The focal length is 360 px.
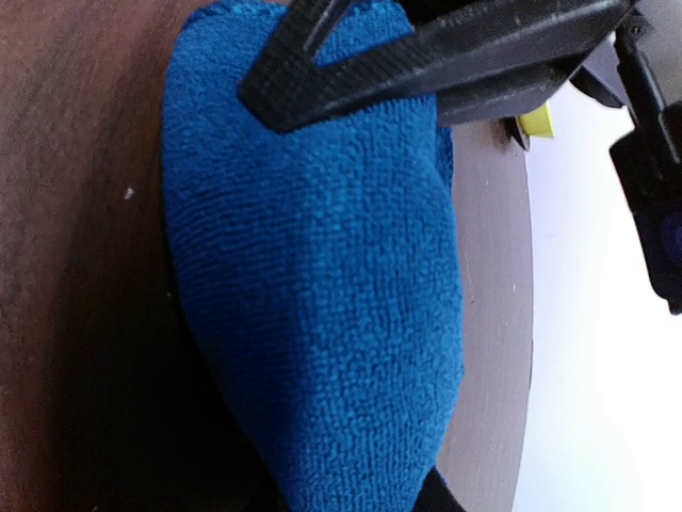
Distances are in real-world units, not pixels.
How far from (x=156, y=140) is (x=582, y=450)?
24.95 inches

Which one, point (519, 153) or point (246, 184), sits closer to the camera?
point (246, 184)

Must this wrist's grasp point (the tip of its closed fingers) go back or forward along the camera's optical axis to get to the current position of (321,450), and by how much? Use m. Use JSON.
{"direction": "back", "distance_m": 0.035}

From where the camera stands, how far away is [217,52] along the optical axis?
6.7cm

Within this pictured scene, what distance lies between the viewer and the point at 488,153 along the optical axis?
308 millimetres

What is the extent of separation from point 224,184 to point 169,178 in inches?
0.65

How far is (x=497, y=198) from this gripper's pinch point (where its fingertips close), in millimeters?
284

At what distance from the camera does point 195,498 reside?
71 millimetres

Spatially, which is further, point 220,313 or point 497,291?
point 497,291

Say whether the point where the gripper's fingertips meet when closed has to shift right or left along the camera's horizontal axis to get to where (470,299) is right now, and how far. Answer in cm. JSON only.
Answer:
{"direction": "right", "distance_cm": 8.2}

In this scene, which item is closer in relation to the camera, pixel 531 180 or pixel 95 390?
pixel 95 390

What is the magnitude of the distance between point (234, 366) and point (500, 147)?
0.37 meters

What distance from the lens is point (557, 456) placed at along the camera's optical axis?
0.44 metres

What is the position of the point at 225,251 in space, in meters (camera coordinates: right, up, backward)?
(-0.022, 0.000, -0.062)

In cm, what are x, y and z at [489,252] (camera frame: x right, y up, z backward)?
(11.8, 0.1, -28.2)

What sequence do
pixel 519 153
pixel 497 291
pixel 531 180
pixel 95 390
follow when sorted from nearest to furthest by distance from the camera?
1. pixel 95 390
2. pixel 497 291
3. pixel 519 153
4. pixel 531 180

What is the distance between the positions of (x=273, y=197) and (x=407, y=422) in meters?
0.04

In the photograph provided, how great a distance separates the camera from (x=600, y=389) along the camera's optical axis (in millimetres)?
428

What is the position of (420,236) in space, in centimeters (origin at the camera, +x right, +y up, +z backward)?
(1.2, 0.3, -6.0)

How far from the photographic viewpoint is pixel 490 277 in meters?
0.28

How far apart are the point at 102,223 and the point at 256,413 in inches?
1.92

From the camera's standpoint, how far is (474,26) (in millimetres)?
53

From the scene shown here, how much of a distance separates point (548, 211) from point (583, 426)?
13.75 inches

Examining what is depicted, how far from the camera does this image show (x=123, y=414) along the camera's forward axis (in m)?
0.06

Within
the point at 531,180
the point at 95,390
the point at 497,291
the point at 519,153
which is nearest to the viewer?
the point at 95,390

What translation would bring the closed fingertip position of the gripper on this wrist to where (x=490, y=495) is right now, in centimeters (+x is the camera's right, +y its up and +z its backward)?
(15.4, -20.5, -21.5)

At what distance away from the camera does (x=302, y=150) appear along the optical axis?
2.39 inches
